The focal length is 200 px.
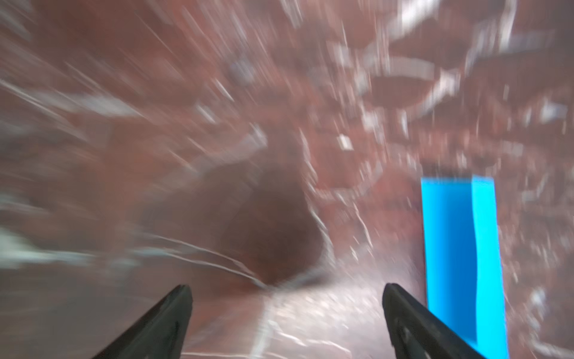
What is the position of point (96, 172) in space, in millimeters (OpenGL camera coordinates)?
(-145, 5, -152)

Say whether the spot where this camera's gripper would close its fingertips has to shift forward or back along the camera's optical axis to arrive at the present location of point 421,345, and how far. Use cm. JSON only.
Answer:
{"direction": "back", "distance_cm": 2.6}

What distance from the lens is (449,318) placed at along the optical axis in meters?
0.15

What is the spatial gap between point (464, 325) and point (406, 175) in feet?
0.35

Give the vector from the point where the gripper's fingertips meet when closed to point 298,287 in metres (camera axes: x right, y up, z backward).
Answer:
(0.009, -0.025, -0.054)

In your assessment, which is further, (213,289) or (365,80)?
(365,80)

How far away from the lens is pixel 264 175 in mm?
157

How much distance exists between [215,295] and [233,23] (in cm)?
20.4

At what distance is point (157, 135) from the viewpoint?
0.515ft

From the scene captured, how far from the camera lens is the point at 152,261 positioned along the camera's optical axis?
14.7 centimetres

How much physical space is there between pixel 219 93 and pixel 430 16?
0.20 metres

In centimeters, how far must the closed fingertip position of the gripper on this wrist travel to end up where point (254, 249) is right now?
6.0

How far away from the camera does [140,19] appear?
0.17 metres

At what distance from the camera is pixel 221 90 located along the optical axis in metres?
0.16

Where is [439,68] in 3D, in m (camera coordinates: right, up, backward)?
(0.133, 0.089, -0.173)

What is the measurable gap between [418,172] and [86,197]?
25.8 cm

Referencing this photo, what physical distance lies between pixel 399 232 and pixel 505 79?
0.16 m

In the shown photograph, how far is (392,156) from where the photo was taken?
0.16 metres

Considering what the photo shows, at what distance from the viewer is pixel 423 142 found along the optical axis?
0.543 ft

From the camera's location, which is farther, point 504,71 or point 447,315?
point 504,71

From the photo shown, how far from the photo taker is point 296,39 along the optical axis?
0.560 ft

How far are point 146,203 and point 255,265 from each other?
0.305ft

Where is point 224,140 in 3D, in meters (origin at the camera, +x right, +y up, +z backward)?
(-0.049, 0.028, -0.159)

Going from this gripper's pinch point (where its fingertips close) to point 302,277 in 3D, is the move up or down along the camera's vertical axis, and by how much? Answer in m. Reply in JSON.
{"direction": "down", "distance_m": 0.018}
